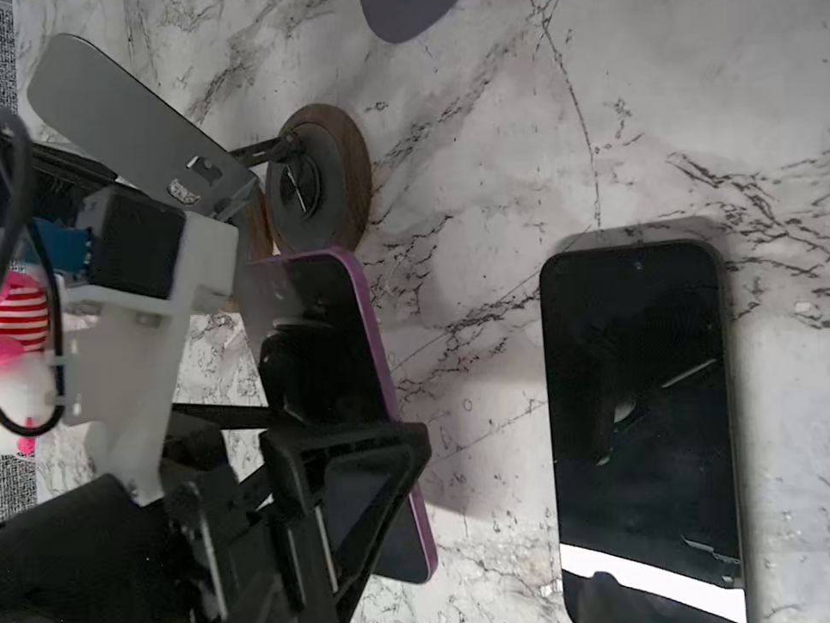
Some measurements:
If the image were rotated by four quarter turns, would the flat black phone located at [643, 427] sit on the right or left?
right
To shove the flat black phone located at [643, 427] toward the middle of the image, which side of it do you press on, left or right?
right
